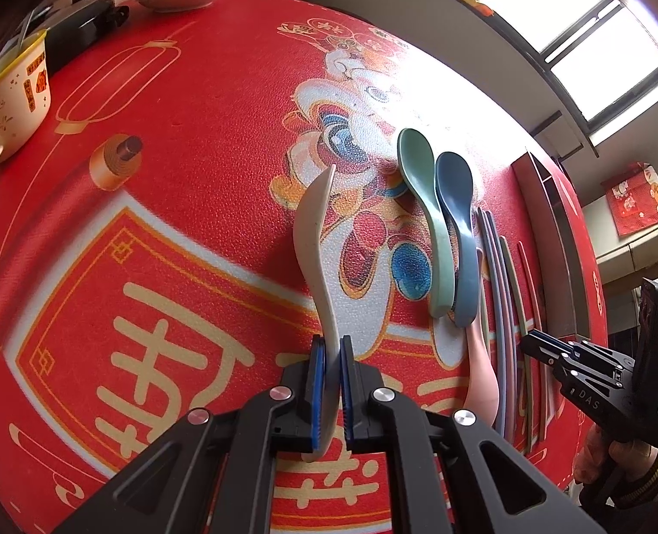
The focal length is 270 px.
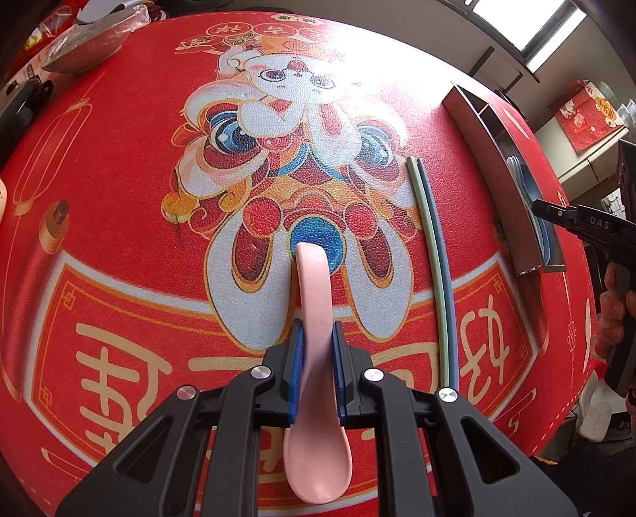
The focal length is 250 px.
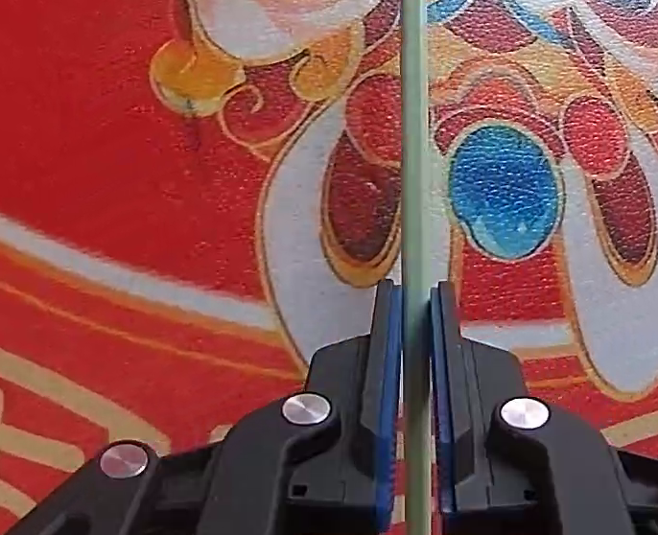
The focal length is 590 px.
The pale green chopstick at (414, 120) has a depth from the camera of 134 millimetres.
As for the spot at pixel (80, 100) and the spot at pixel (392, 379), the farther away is the spot at pixel (80, 100).
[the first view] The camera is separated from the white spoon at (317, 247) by 117 millimetres.
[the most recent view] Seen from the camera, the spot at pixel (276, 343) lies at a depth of 143 millimetres.
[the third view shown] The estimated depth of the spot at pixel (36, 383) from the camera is 134 millimetres.
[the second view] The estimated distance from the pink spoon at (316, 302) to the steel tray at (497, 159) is 257 millimetres.
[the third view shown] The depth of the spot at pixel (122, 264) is 142 millimetres.
